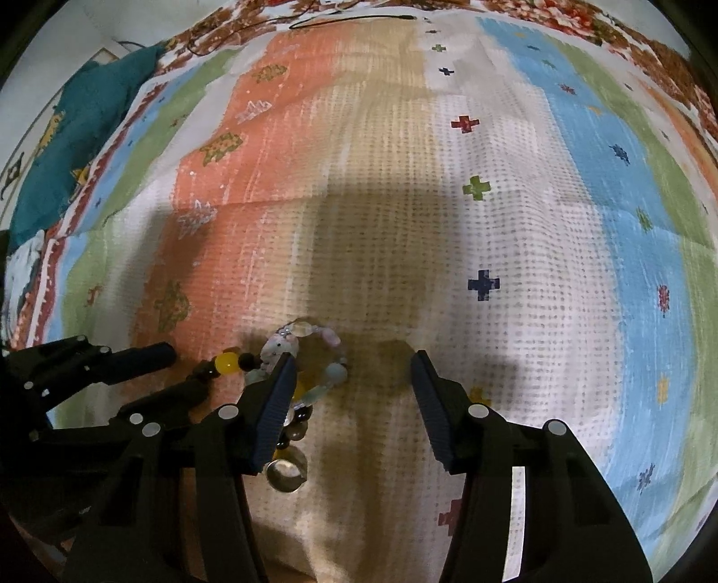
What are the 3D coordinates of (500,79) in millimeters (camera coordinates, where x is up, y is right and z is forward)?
(196, 130, 169)

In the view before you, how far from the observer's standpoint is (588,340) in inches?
4.00

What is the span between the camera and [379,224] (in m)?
0.145

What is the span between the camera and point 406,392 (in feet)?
0.381

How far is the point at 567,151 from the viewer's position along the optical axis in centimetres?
13.2

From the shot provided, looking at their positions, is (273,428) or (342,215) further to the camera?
(342,215)

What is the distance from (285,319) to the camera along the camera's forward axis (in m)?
0.138

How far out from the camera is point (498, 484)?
1.85 inches

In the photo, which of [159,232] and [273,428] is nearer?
[273,428]

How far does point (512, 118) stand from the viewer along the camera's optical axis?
0.485 ft

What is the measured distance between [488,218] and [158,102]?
0.561m

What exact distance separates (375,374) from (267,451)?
6.1cm

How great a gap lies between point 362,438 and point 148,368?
13.2 centimetres

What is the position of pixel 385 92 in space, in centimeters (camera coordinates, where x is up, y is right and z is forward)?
(16.6, 2.3, 18.3)

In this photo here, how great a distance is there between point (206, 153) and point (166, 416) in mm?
200

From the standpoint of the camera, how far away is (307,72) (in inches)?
8.57

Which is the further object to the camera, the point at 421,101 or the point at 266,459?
the point at 421,101

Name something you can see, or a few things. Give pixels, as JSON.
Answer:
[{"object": "pale bracelet", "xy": [334, 372]}, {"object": "teal cloth", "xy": [79, 135]}]
